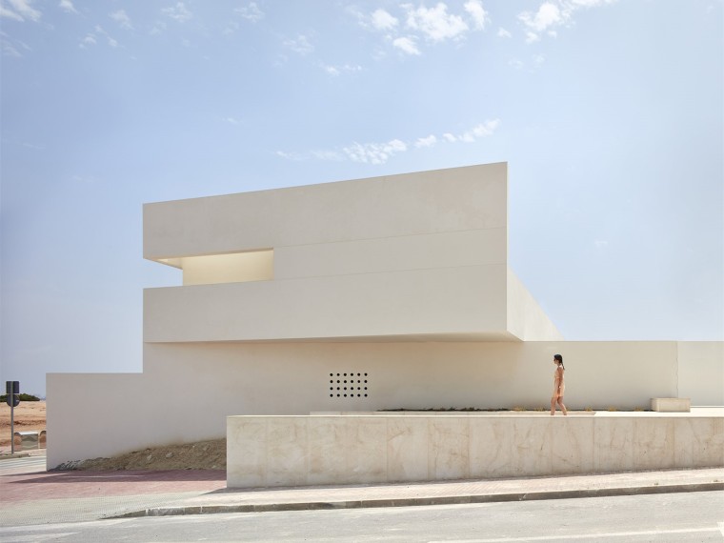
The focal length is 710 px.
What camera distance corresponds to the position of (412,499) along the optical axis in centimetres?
1063

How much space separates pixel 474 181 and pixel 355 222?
367 centimetres

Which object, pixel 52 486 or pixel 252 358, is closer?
pixel 52 486

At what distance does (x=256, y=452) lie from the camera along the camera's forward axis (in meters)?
13.2

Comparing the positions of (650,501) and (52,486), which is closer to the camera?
(650,501)

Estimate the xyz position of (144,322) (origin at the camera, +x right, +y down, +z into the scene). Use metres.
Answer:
(-7.20, 1.68, 23.33)

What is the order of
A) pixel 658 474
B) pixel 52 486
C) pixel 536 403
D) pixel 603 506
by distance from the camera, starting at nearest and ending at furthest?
pixel 603 506 < pixel 658 474 < pixel 52 486 < pixel 536 403

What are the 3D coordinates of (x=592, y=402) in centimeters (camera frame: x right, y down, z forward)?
(709, 403, 2173)

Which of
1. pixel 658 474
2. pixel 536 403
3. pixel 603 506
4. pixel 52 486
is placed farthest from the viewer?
pixel 536 403

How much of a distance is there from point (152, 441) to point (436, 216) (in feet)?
38.8

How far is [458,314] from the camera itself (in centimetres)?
1920

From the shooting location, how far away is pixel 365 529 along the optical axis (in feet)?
28.9

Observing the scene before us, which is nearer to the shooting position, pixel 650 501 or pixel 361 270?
pixel 650 501

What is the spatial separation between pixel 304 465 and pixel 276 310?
8.80m

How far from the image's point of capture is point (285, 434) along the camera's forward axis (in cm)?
1311

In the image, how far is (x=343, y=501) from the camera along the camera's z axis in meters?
10.7

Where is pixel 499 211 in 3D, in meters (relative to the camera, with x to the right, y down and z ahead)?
(3.74, -1.62, 19.16)

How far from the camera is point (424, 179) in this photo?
782 inches

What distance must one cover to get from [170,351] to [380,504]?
14.2 meters

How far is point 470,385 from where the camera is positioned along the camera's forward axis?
71.7ft

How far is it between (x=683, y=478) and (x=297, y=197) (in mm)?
13673

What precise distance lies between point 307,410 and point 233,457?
945cm

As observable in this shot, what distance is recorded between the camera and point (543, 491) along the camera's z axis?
414 inches
